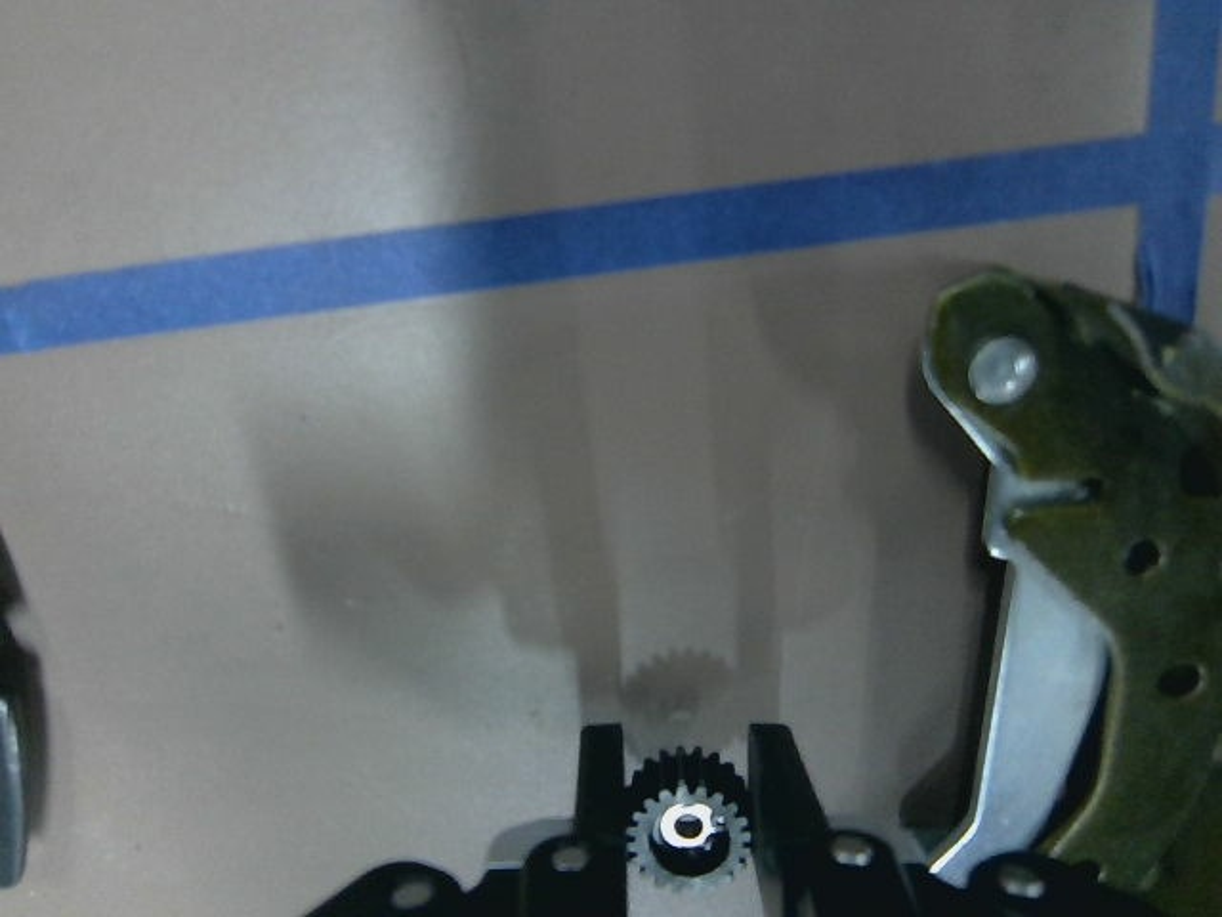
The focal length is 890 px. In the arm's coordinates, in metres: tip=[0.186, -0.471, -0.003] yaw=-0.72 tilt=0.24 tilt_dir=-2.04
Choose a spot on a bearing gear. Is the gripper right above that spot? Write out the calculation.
Bearing gear: pixel (690, 831)
Going straight down, the gripper lands at: (684, 779)
Gap right in the picture ≈ -0.001 m
Gap up in the picture ≈ -0.001 m
Picture right, in the arm's axes = (cos(yaw), sin(yaw)) = (cos(-0.72), sin(-0.72)) = (0.752, -0.659)
Picture up, in the arm's axes = (-sin(yaw), cos(yaw)) = (0.659, 0.752)
Move = gap right · picture right + gap up · picture up = -0.001 · (0.752, -0.659) + (-0.001) · (0.659, 0.752) = (-0.001, 0.000) m
New position = tip + move = (0.186, -0.471) + (-0.001, 0.000) = (0.185, -0.471) m
Distance to move = √((-0.001)² + 0.000²) = 0.001 m
Lined up (within 0.02 m)? 0.001 < 0.02, so yes
